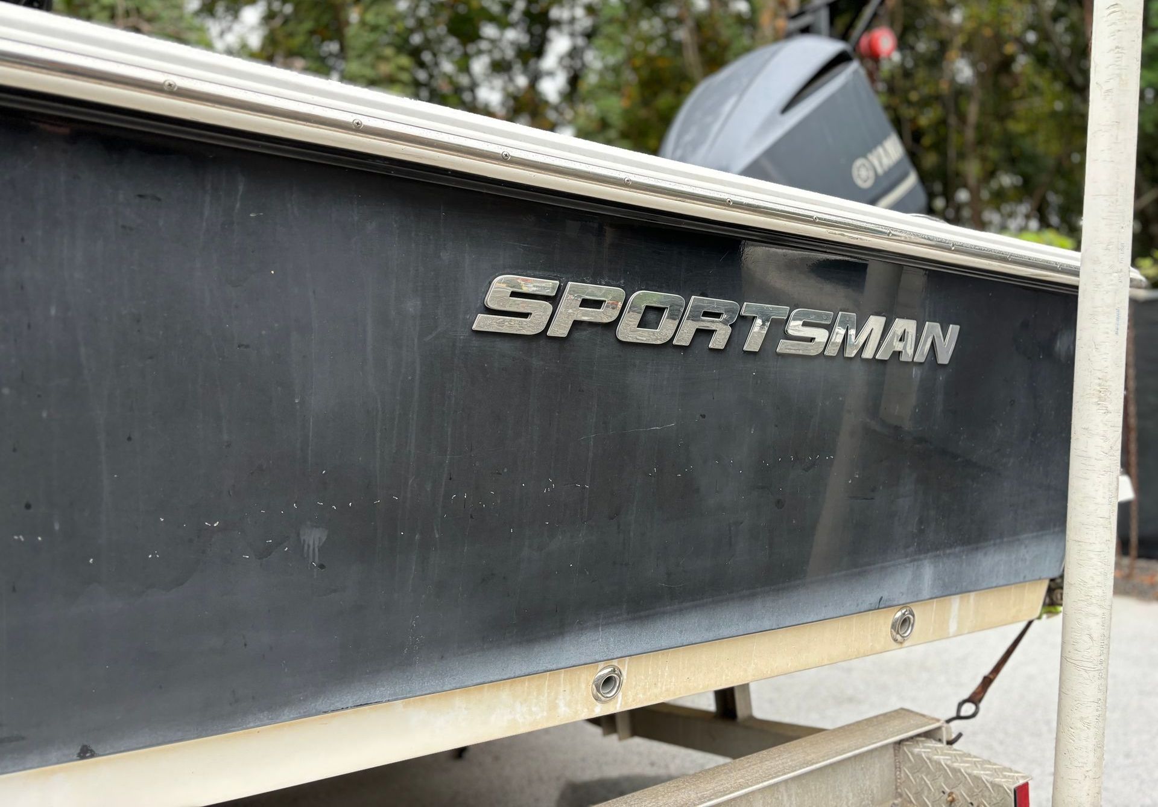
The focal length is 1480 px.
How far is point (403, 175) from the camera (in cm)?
198.3
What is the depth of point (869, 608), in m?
2.51
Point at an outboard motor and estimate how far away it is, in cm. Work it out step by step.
Pixel: (799, 127)
Opposite edges: (688, 96), (908, 157)
Size in pixels = √((908 - 688)² + (157 - 96)²) = 228 px
Real size ≈ 51.6 cm
Depth = focal length × real size / size in pixels = 1480 × 51.6 / 228 = 334.9 cm
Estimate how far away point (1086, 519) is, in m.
2.43
